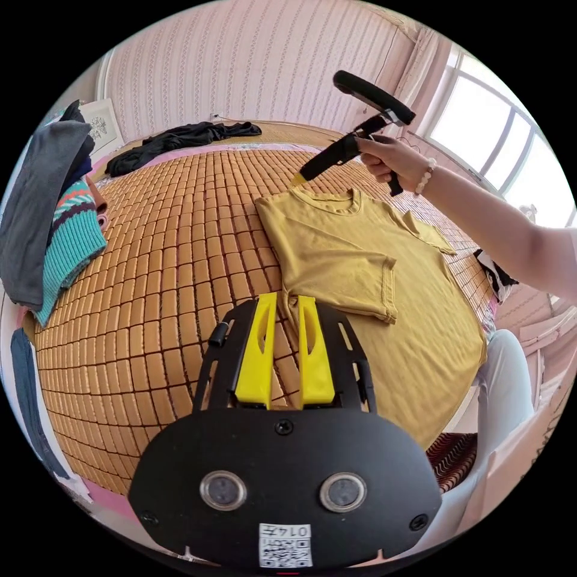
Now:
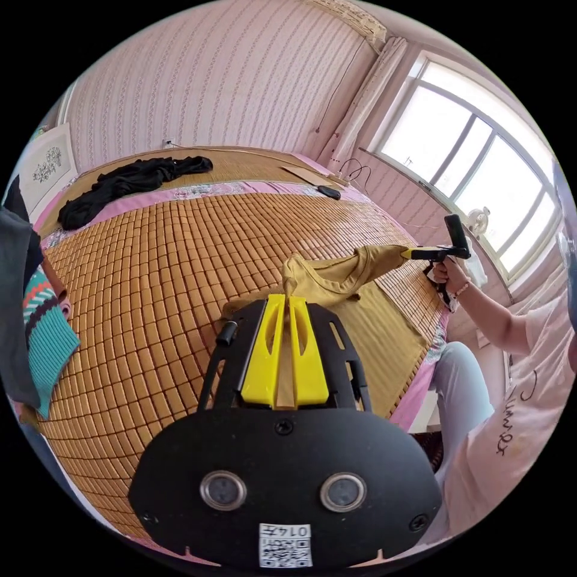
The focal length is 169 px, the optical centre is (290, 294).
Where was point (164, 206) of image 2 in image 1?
[215, 153]
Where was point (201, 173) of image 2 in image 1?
[250, 136]
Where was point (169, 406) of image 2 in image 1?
[178, 304]
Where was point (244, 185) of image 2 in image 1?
[293, 146]
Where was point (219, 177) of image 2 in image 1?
[268, 139]
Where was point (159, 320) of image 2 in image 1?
[195, 225]
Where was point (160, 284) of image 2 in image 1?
[203, 200]
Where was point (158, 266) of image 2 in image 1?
[204, 189]
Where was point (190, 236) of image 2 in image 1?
[238, 172]
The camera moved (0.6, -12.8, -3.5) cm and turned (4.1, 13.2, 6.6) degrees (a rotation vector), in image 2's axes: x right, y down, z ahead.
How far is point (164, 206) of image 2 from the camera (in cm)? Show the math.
In image 1: (215, 153)
Lens distortion: too large to triangulate
Depth ≈ 41.4 cm
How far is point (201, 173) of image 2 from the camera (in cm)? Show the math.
In image 1: (250, 136)
Lens distortion: too large to triangulate
Depth ≈ 63.1 cm
